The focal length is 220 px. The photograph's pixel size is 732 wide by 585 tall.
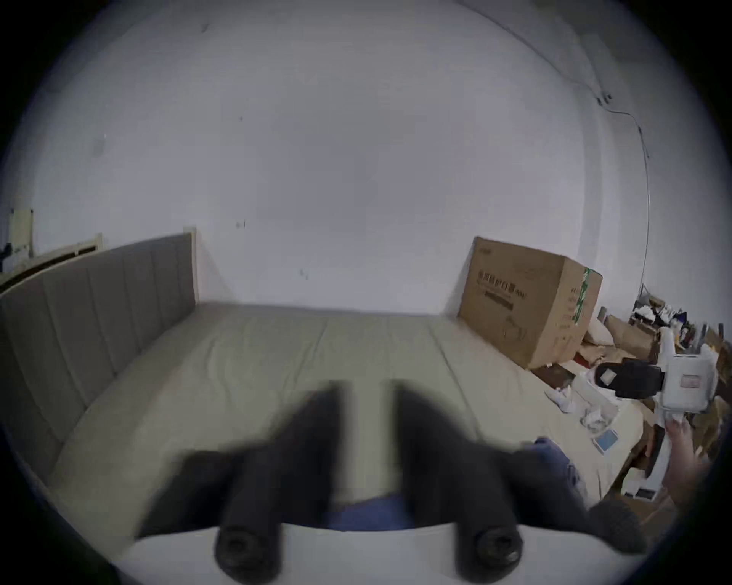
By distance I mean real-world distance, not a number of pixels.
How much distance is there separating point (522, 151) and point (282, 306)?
1.80 metres

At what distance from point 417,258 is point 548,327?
724 millimetres

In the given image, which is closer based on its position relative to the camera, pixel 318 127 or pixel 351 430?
pixel 351 430

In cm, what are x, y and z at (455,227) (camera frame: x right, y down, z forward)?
(49.5, -36.4, 110.2)

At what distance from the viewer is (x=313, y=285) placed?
3.460 feet

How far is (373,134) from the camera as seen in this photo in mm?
863

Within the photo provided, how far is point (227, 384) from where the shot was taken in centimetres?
47.2

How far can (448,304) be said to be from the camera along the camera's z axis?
125.0cm

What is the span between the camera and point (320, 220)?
96.2cm

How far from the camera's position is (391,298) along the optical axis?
1.16 m

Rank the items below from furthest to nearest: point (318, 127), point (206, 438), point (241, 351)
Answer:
point (318, 127) > point (241, 351) > point (206, 438)

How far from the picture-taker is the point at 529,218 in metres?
1.17

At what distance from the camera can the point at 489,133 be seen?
3.062 ft

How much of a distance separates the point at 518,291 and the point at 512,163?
0.88 m

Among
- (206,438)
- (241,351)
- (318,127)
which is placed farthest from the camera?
(318,127)

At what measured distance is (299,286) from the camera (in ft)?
3.41

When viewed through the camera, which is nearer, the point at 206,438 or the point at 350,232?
the point at 206,438

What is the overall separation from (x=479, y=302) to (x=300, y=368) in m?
0.97

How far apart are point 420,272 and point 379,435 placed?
2.903ft

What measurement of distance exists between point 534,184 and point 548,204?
230 mm

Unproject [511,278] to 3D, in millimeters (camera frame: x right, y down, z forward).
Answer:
(682, -70, 870)

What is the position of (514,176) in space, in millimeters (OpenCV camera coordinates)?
(952, -755, 1052)

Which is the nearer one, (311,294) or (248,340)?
(248,340)
